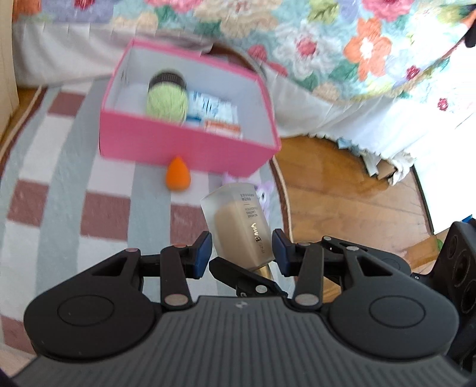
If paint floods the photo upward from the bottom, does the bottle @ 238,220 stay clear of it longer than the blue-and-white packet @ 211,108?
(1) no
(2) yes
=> (1) no
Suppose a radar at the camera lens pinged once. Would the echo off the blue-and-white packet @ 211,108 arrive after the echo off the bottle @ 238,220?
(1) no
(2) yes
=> (2) yes
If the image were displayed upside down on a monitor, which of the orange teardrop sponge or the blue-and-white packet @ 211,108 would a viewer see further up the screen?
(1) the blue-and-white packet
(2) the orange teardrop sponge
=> (2) the orange teardrop sponge
